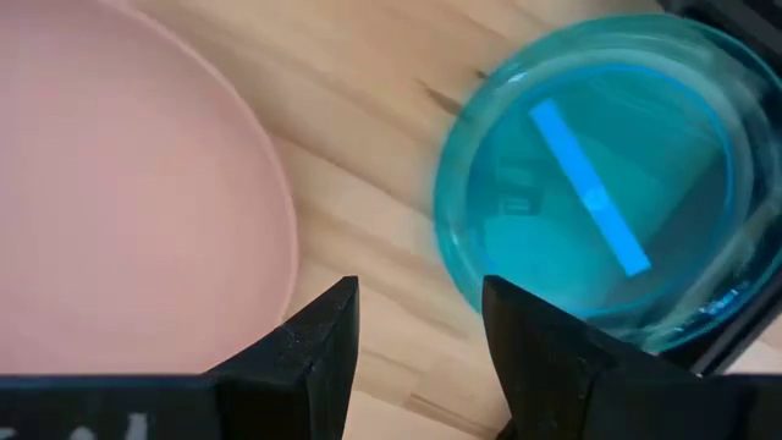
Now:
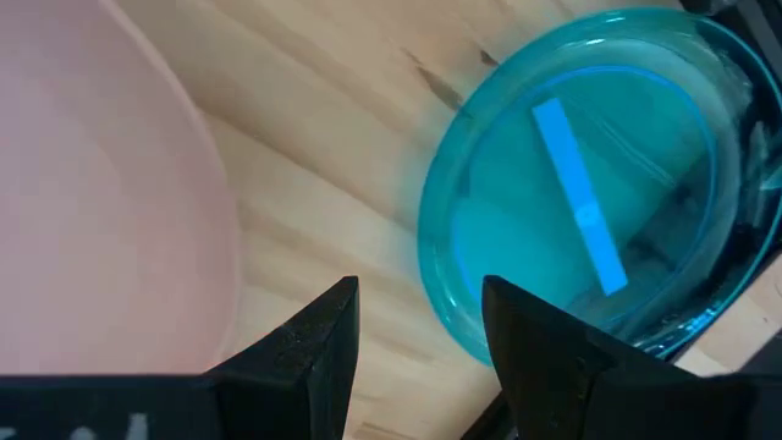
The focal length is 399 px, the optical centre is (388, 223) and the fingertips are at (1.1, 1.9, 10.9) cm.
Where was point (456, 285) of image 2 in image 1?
[479, 267]
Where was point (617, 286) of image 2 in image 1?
[639, 268]
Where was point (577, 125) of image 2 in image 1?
[574, 124]
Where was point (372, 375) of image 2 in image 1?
[417, 350]
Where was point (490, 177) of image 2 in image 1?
[498, 172]
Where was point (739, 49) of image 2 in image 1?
[730, 44]
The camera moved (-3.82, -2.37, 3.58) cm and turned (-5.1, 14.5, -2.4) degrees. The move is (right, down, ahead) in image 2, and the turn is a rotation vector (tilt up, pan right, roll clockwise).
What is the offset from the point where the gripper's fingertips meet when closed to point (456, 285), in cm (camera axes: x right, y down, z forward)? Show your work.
Same point in image 1: (479, 267)
Lens distortion: small
Corrected for the turn = (479, 267) rotated by (5.1, -14.5, 2.4) degrees = (375, 232)
Parallax in x = 375 - 456 = -81 px
Pixels from centre = 375 - 388 = -13 px
Depth = (focal length × move right - pixels from centre × move ahead) / parallax = (399 × (-3.82) - (-13) × 3.58) / (-81) = (-1524.18 - (-46.54)) / (-81) = -1477.64 / (-81) = 18.2 cm
Right of the camera = (x - centre x) × depth / focal length = (456 - 388) × 18.2 / 399 = 3.1 cm
Down from the camera = (y - centre y) × depth / focal length = (285 - 223) × 18.2 / 399 = 2.8 cm
Offset = (right, down, depth) - fingertips = (3.1, 2.8, 18.2) - (1.1, 1.9, 10.9) = (2.0, 0.9, 7.3) cm
If I closed now, would that point be between the fingertips? no
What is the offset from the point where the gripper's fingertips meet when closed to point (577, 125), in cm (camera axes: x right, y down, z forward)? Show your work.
Same point in image 1: (574, 124)
Lens distortion: small
Corrected for the turn = (574, 124) rotated by (5.1, -14.5, 2.4) degrees = (469, 100)
Parallax in x = 469 - 577 = -108 px
Pixels from centre = 469 - 388 = 81 px
Depth = (focal length × move right - pixels from centre × move ahead) / parallax = (399 × (-3.82) - 81 × 3.58) / (-108) = (-1524.18 - 289.98) / (-108) = -1814.16 / (-108) = 16.8 cm
Right of the camera = (x - centre x) × depth / focal length = (577 - 388) × 16.8 / 399 = 8.0 cm
Down from the camera = (y - centre y) × depth / focal length = (125 - 223) × 16.8 / 399 = -4.1 cm
Offset = (right, down, depth) - fingertips = (8.0, -4.1, 16.8) - (1.1, 1.9, 10.9) = (6.9, -6.0, 5.9) cm
If I closed now, would that point be between the fingertips? no
